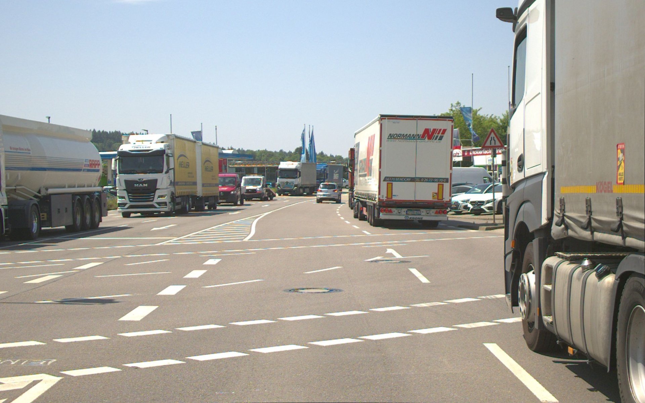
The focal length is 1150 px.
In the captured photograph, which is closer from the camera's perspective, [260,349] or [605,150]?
[605,150]

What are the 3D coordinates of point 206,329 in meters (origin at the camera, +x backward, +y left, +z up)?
(-11.92, 1.18, -1.36)

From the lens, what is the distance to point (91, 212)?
1486 inches

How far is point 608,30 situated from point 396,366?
342 cm

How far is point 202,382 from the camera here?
28.6 ft

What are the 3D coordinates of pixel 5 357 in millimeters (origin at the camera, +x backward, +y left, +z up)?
(-9891, 2708, -1366)

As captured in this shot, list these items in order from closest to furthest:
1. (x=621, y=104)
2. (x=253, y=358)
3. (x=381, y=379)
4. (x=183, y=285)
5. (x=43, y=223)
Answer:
(x=621, y=104) < (x=381, y=379) < (x=253, y=358) < (x=183, y=285) < (x=43, y=223)

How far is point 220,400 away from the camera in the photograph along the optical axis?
26.4ft

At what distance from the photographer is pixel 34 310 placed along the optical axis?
1359 cm

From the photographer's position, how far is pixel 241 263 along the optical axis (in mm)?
21543

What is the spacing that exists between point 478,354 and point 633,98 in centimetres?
389

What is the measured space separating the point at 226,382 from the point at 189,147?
50.1 metres

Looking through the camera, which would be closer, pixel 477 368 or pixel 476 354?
pixel 477 368

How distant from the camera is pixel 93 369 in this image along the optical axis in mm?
9270

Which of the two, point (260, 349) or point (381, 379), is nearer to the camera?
point (381, 379)

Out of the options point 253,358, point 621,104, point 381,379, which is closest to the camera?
point 621,104

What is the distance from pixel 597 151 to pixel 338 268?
491 inches

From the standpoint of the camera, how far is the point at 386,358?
391 inches

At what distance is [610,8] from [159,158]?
50649 mm

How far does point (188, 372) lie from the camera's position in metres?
9.41

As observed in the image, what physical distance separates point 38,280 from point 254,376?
9733 millimetres

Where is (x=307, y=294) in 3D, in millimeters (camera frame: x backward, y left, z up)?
(-15703, 173, -1312)

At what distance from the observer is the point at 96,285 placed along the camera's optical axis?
55.6ft
